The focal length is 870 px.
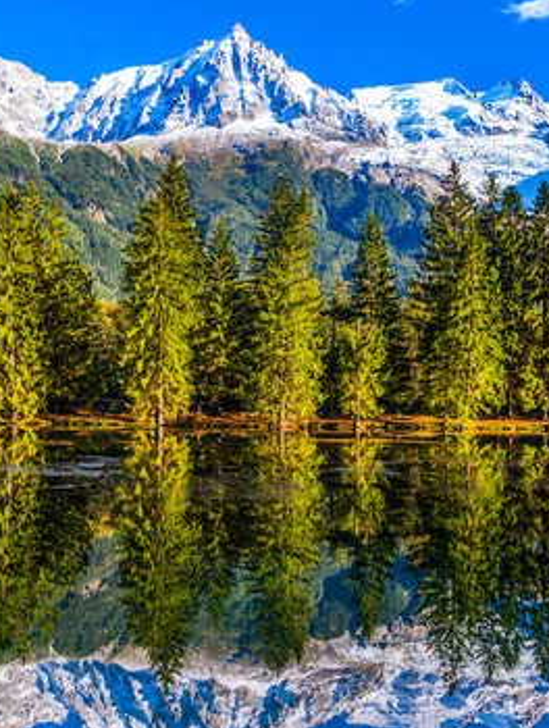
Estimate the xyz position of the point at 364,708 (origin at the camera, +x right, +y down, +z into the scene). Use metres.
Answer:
(1.24, 4.77, 12.34)

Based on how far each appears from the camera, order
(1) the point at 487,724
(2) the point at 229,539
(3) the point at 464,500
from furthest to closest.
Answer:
(3) the point at 464,500, (2) the point at 229,539, (1) the point at 487,724

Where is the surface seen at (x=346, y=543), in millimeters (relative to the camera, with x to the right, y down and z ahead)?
(1906, 4835, 23762)

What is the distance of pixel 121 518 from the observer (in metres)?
26.2

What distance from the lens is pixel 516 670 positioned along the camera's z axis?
1353cm

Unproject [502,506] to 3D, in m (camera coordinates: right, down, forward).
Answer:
(7.71, 4.83, 30.43)

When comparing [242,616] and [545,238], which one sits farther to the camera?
[545,238]

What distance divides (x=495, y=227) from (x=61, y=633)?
2668 inches

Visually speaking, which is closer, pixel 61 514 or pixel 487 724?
pixel 487 724

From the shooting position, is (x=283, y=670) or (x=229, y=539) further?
(x=229, y=539)

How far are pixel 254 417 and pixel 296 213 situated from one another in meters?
16.9

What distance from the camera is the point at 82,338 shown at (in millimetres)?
70199

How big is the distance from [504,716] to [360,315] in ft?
198

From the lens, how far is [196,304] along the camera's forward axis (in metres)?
69.3

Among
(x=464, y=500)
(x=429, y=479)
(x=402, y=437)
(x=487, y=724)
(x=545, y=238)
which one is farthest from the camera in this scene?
(x=545, y=238)

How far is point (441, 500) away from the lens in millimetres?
32146

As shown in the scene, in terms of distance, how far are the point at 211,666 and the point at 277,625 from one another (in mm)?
2648

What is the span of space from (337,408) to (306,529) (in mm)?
55424

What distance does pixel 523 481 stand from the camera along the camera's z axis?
3768cm

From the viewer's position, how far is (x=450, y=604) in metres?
17.2

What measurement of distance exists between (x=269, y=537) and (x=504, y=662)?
10932 mm

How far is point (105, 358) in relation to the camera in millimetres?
77928

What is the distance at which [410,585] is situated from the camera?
1901cm
